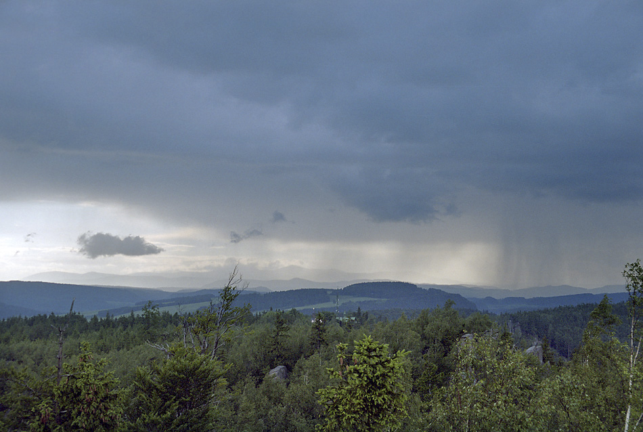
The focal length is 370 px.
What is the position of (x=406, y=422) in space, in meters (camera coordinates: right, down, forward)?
(8.52, 20.68, 36.75)

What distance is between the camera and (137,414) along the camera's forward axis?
29.4 meters

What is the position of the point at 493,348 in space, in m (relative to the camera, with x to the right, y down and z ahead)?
(10.72, 8.27, 22.89)

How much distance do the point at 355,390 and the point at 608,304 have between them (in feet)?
227

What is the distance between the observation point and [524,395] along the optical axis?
859 inches

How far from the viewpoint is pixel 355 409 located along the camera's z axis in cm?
2400

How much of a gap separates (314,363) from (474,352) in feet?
205

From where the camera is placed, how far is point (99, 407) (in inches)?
886

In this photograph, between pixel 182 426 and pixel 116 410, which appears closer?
pixel 116 410

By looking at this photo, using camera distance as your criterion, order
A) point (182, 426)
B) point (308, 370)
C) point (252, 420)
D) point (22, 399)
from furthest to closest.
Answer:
point (308, 370) > point (252, 420) > point (182, 426) > point (22, 399)

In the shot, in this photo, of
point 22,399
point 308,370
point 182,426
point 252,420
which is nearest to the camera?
point 22,399

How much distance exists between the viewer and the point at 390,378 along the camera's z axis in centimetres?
2442

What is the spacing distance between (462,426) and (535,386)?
5.11 m

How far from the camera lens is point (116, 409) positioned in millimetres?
23109

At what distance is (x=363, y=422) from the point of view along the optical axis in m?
24.0

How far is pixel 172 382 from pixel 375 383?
1611cm

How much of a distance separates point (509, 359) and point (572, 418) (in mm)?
4713

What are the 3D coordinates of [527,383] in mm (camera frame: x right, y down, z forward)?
(12299, 9997, 21859)

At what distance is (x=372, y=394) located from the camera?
23969mm

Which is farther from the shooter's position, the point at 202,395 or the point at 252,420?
the point at 252,420

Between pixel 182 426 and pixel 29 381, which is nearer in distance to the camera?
pixel 29 381

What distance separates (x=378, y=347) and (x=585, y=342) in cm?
6591

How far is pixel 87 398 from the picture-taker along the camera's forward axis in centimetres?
2191
